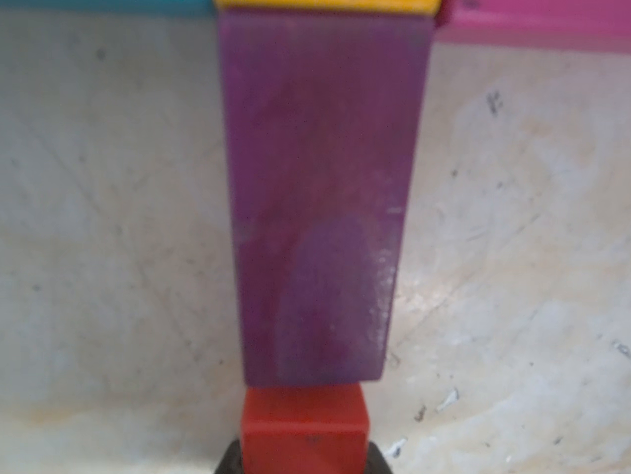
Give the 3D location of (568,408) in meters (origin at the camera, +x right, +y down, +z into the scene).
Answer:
(0.074, 0.047, 0.100)

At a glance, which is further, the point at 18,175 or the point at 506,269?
the point at 506,269

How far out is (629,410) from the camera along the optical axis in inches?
4.12

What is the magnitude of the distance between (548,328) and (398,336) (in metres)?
0.039

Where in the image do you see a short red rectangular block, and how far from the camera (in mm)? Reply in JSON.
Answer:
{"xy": [302, 414], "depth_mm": 67}

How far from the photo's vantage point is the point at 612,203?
0.251 feet

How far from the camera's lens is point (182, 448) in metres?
0.083

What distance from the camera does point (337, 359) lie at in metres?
0.063

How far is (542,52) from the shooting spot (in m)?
0.062

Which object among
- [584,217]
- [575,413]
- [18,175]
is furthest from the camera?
[575,413]

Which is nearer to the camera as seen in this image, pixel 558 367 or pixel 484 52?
pixel 484 52

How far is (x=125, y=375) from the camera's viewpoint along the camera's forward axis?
7.3 cm

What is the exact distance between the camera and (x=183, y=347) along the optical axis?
0.072 meters

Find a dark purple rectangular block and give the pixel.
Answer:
(314,194)

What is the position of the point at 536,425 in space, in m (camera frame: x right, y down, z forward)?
(0.065, 0.053, 0.101)

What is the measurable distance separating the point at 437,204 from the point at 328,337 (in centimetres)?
3.4

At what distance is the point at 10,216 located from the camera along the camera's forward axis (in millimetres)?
57

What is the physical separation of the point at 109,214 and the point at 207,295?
0.024m

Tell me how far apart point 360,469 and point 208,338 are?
4.3 cm
